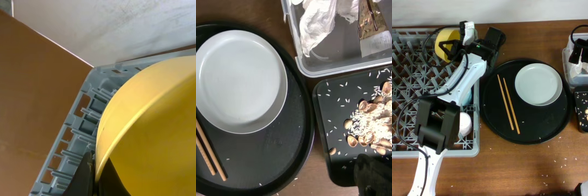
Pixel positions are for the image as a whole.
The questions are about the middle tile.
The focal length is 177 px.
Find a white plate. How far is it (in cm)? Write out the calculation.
Pixel: (239, 81)
Edge pixels: (238, 30), (238, 133)
Size in the image = 133 − 30 = 103 px
True size ≈ 19.1 cm
Depth = focal length × true size / size in the image = 177 × 19.1 / 103 = 32.8 cm
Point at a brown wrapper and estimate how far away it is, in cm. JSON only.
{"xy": [372, 24], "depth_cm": 21.8}
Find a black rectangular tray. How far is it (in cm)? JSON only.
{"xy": [328, 109], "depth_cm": 31.5}
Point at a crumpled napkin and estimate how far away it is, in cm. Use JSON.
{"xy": [317, 22], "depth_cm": 27.5}
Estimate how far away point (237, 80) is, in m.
0.335
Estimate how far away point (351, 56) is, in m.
0.287
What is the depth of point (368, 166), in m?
0.082
